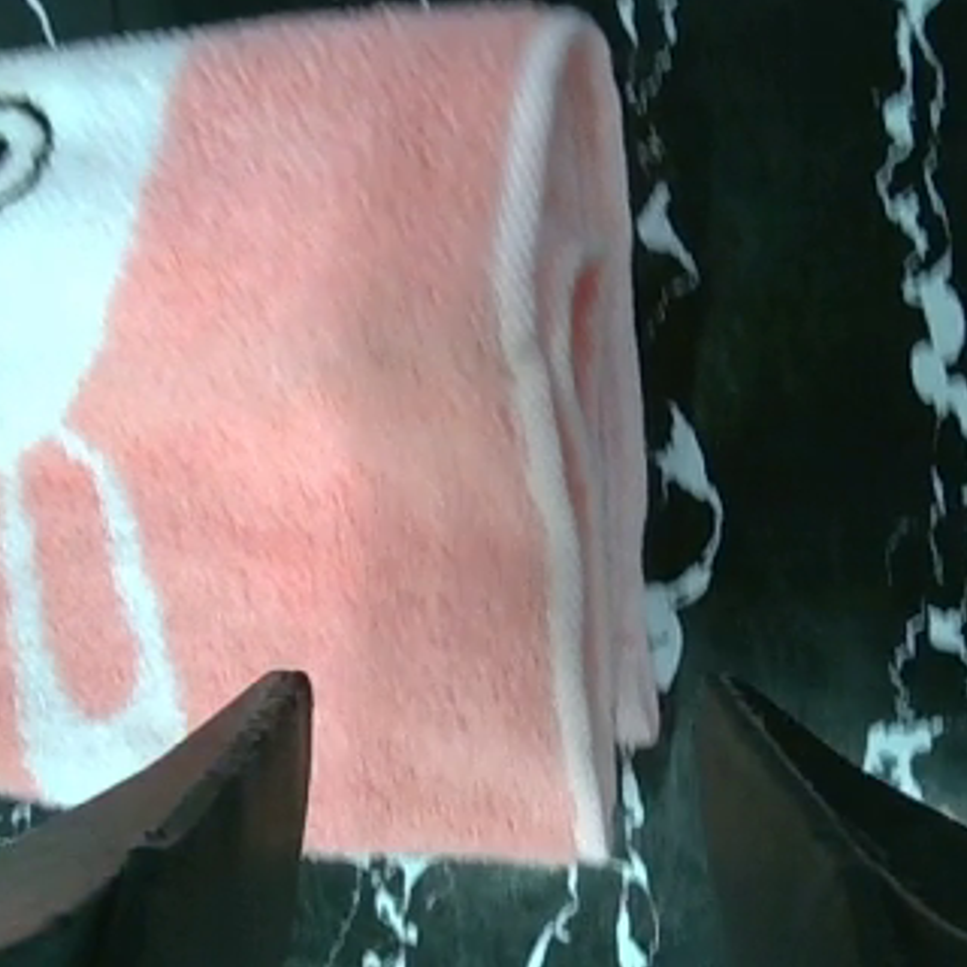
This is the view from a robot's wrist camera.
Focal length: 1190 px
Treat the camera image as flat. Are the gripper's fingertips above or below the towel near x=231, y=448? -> below
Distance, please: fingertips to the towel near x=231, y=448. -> about 5.7 cm
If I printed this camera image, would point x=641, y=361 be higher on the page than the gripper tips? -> yes
